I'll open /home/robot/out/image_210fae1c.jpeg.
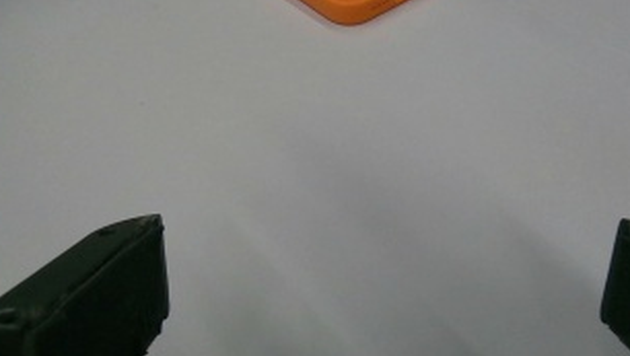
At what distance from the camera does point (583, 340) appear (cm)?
Approximately 11.9 centimetres
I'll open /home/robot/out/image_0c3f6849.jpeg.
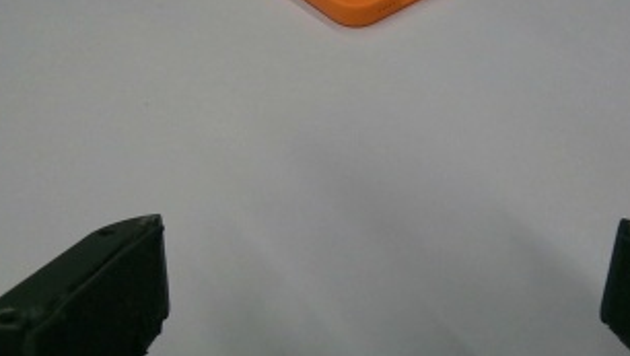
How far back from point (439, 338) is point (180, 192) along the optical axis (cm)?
Approximately 3.9 centimetres
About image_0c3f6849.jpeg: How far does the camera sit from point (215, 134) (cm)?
Approximately 17.9 centimetres
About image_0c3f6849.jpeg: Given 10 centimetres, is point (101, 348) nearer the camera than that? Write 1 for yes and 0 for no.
1
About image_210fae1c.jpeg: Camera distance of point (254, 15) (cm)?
Approximately 22.5 centimetres
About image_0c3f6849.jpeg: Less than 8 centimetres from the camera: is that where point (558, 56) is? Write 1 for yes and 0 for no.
0
